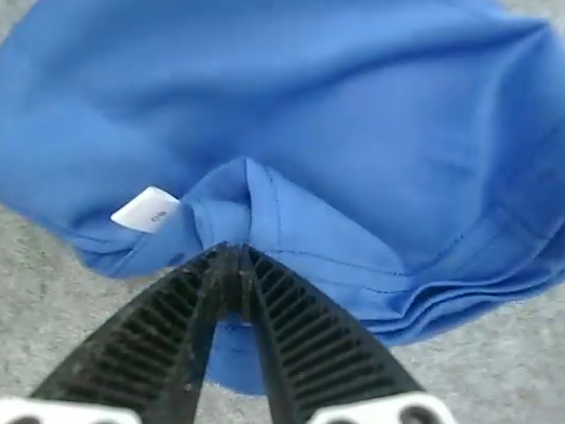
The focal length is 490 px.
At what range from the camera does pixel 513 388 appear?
221 mm

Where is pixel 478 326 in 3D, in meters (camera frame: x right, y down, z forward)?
(0.080, 0.047, 0.207)

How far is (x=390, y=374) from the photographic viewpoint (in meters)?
0.089

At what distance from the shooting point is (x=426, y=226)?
0.178m

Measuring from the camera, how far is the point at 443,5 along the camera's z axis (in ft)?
0.488

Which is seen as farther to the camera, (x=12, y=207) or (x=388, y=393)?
(x=12, y=207)

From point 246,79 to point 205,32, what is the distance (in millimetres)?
19

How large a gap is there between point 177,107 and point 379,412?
0.371 ft

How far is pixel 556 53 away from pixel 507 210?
2.09 inches

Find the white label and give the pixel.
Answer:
[146,211]

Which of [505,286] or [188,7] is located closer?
[188,7]

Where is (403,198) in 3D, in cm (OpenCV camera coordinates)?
(4.2, -0.5, 17.3)

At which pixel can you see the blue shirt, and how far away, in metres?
(284, 81), 0.154 metres

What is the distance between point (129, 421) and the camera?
7.4 cm

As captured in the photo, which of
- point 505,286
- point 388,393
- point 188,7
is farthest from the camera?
point 505,286

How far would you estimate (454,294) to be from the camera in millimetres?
179

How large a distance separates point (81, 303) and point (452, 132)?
6.08 inches

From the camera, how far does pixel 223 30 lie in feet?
0.487

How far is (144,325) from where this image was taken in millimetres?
97
